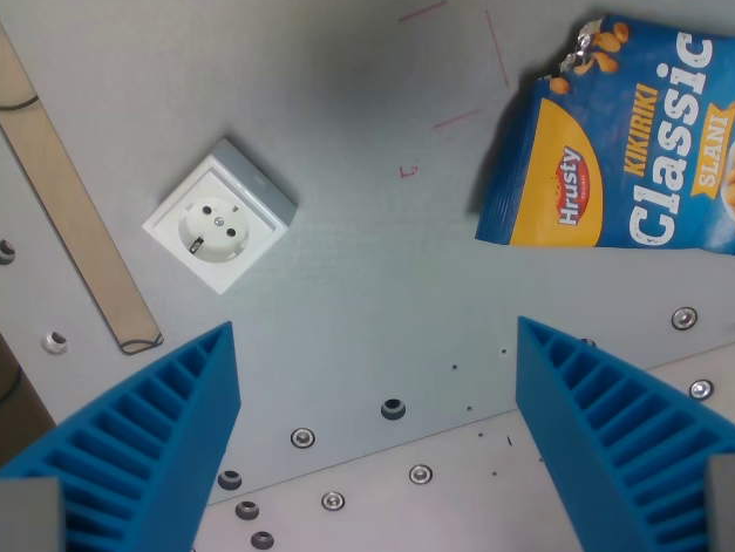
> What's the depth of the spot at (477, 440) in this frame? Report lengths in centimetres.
around 41.2 centimetres
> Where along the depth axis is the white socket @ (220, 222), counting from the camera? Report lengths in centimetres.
around 33.9 centimetres
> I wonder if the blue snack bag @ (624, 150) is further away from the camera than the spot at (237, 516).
no
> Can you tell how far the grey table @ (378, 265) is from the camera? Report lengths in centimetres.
around 36.8 centimetres
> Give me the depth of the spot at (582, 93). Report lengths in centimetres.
around 32.5 centimetres
